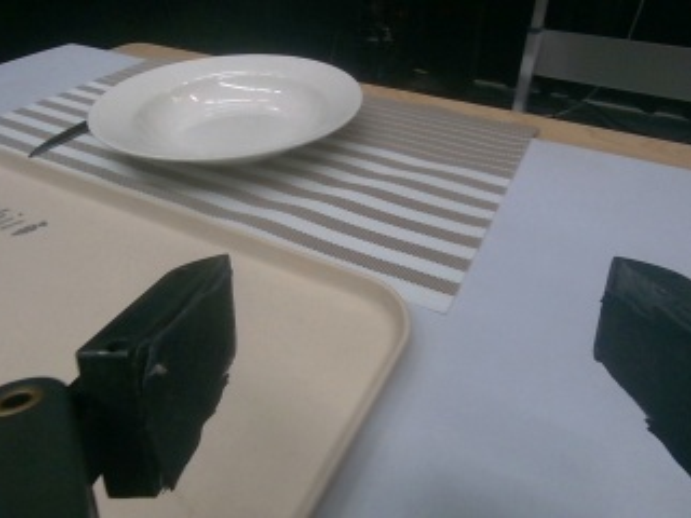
1. Point <512, 262> vs point <545, 85>, which is nearer the lens?
point <512, 262>
2. Figure out whether point <422, 249> or point <260, 452> is nearer the camera.
point <260, 452>
3. Estimate depth: point <145, 171>. (Unit: cm)
36.5 cm
4. Estimate depth: point <65, 342>. (Unit: cm)
23.5 cm
5. Is the gap between the camera and point <296, 273> smaller than 60 cm? Return a boolean.
true
